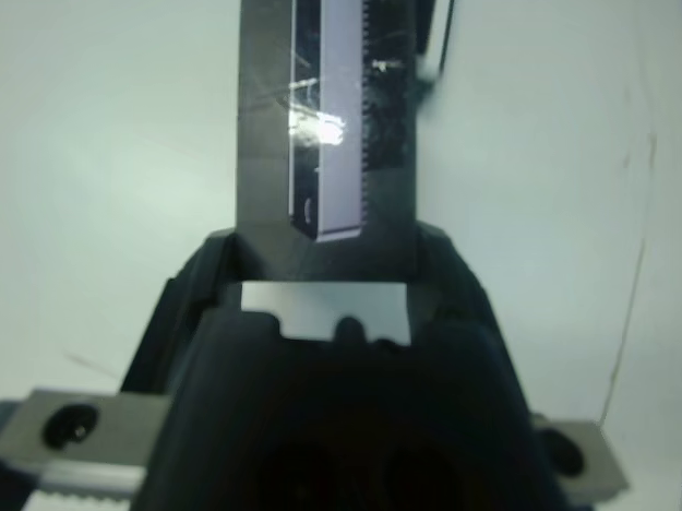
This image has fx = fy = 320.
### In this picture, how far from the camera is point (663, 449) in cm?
18.0 centimetres

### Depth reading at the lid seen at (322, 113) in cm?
9.6 centimetres

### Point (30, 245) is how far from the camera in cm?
13.0 centimetres

